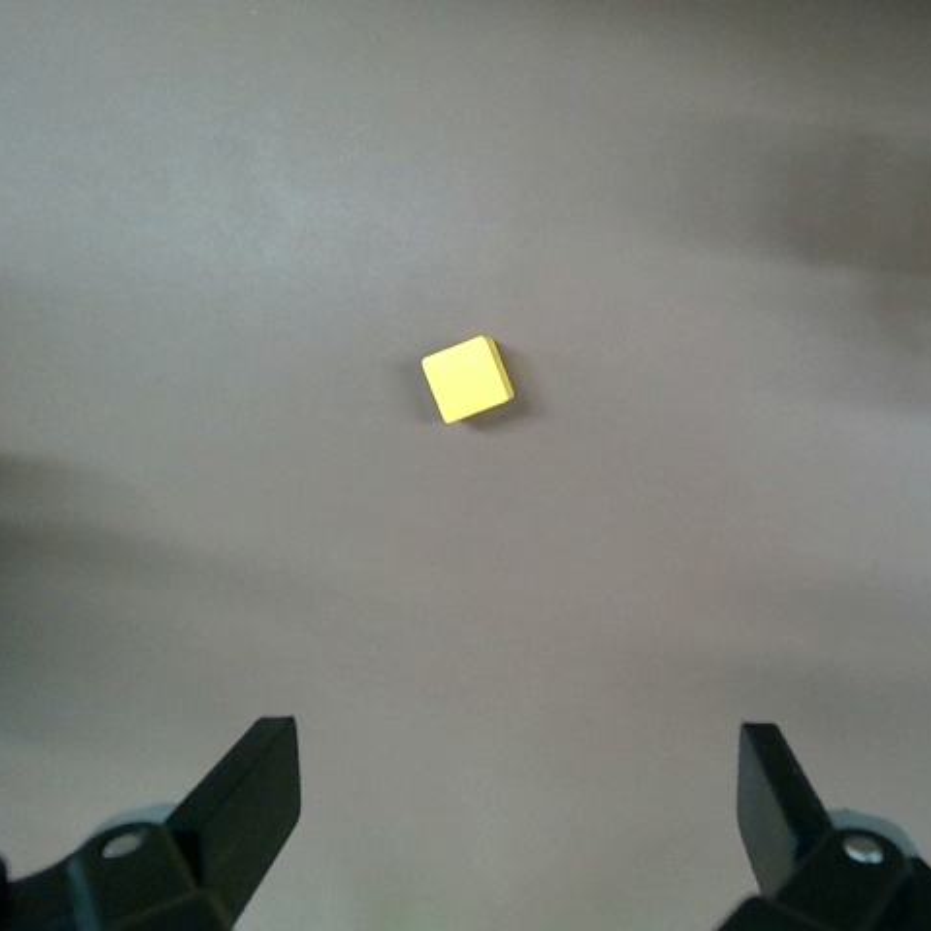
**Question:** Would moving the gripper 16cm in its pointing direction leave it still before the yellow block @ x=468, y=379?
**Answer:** Yes.

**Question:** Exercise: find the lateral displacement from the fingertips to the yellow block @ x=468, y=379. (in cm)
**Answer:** 6.1cm left.

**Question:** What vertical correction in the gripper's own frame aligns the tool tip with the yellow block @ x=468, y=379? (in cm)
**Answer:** 8.0cm up.

